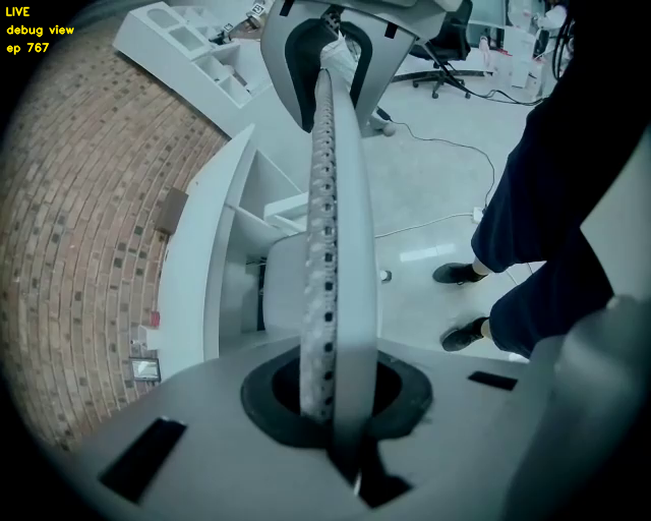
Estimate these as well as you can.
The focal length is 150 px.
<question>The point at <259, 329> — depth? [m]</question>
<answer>0.986</answer>
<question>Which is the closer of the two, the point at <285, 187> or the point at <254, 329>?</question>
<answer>point at <285, 187></answer>
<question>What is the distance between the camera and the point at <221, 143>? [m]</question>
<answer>0.874</answer>
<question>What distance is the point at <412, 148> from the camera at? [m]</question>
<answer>0.882</answer>
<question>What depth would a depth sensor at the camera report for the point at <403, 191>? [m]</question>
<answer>0.853</answer>
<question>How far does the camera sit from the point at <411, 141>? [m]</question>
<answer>0.894</answer>
